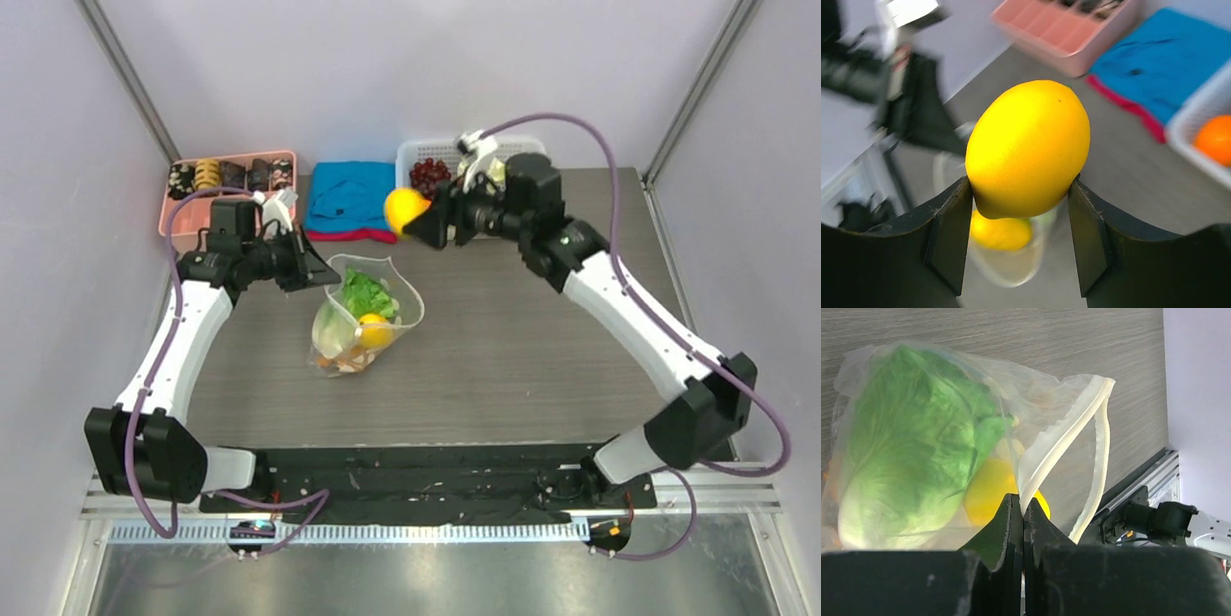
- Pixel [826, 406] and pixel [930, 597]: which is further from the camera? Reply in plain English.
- That's pixel [826, 406].
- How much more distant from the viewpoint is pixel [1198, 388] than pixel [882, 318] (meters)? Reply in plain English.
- 0.44 m behind.
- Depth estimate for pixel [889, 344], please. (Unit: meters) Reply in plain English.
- About 0.30 m.
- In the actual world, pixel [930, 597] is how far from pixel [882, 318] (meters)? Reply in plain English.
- My estimate is 0.34 m.
